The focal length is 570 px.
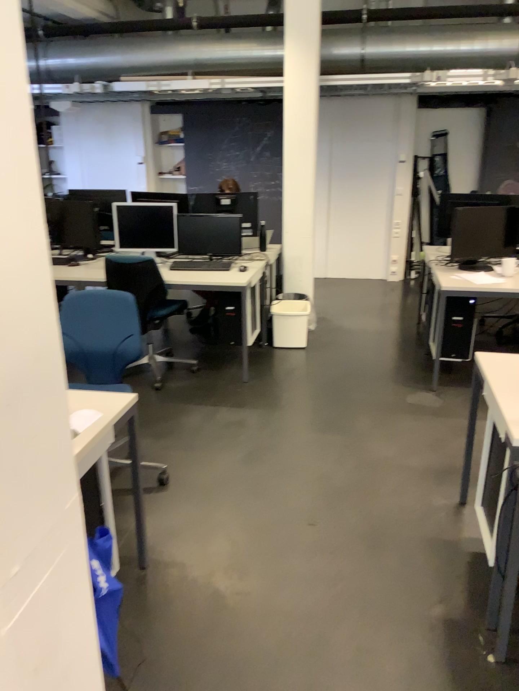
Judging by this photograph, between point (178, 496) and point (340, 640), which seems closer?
point (340, 640)

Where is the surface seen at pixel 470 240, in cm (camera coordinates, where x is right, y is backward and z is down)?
(157, -426, -73)

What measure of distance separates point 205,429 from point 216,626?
1.51 meters

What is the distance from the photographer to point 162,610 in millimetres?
2041

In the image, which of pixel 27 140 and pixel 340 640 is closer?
pixel 27 140

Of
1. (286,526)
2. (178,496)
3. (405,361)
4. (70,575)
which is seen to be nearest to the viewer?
(70,575)

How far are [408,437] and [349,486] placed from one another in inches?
25.2

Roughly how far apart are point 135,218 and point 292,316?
57.7 inches

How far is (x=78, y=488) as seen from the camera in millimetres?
1714

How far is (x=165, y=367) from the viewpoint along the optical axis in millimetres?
4125

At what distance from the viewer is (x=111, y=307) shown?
111 inches

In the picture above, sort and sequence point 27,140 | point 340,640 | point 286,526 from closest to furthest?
point 27,140 → point 340,640 → point 286,526

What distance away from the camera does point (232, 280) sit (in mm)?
4039

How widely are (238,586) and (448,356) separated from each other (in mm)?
2475

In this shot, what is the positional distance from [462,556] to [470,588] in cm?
20

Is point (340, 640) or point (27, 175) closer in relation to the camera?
point (27, 175)

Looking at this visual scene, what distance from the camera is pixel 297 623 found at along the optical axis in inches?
77.6

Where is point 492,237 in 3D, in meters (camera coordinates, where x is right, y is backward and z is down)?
(1.79, -4.39, -0.77)

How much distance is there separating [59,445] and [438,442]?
250cm

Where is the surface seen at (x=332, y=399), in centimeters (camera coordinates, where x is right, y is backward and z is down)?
(49, -378, 41)

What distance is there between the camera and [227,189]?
15.2 feet

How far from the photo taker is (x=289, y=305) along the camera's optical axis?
189 inches

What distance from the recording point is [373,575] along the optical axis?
220 cm
